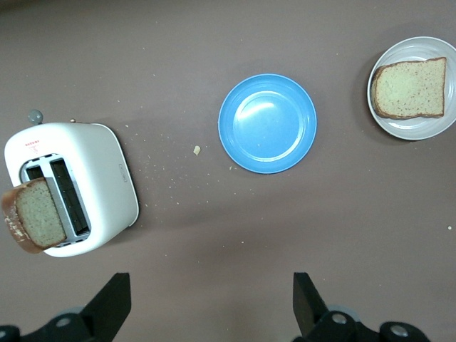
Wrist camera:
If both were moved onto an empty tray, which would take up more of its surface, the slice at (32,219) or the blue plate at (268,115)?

The blue plate.

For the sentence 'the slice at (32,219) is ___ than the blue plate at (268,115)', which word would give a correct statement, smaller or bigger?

Smaller.

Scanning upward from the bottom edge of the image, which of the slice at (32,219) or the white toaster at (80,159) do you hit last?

The white toaster.

